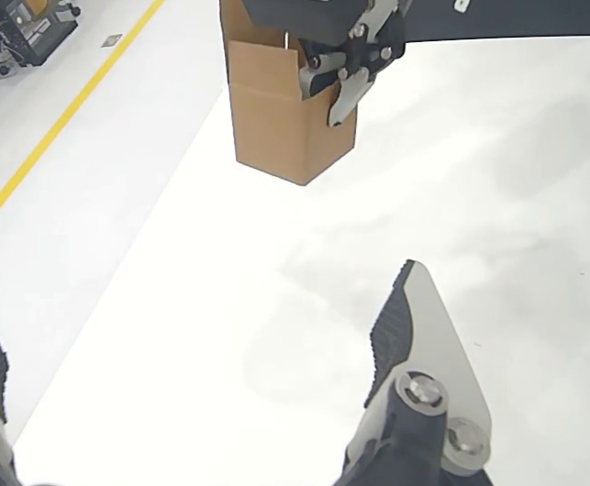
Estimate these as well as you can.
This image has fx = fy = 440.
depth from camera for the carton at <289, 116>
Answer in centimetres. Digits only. 37.4
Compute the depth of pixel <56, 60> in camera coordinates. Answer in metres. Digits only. 2.554
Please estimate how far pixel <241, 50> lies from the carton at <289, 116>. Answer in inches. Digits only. 2.6
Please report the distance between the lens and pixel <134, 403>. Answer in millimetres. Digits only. 503
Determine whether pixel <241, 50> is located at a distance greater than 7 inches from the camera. Yes.
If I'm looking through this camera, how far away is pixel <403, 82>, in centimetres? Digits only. 73.0
